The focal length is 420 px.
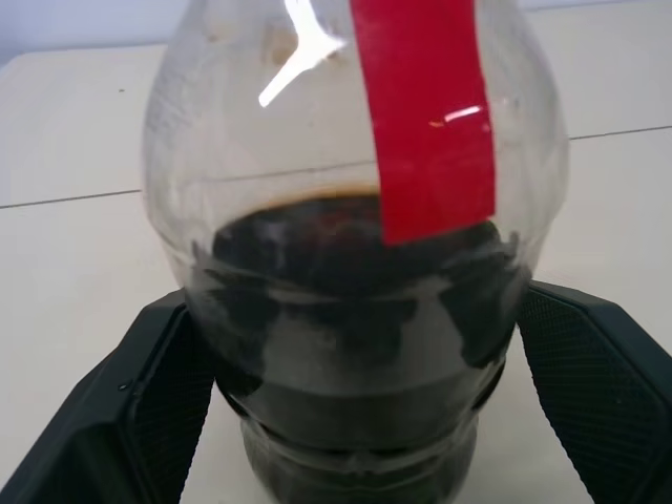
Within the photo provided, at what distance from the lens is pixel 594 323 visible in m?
0.07

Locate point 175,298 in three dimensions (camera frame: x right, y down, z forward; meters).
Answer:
(-0.030, 0.008, 0.078)

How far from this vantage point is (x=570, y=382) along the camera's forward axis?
0.07m

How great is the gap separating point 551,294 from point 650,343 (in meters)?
0.02

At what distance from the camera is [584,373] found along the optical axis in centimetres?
7.1

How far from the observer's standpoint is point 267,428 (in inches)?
2.91

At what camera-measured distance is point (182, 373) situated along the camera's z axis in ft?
0.23

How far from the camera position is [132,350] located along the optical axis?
0.07 metres

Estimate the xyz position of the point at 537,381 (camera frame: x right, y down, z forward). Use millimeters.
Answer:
(40, 26, 82)

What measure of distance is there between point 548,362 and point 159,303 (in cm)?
7.5

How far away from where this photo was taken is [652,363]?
62 mm

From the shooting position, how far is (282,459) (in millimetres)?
79

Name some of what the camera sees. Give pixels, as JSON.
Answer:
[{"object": "drink", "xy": [348, 305]}]
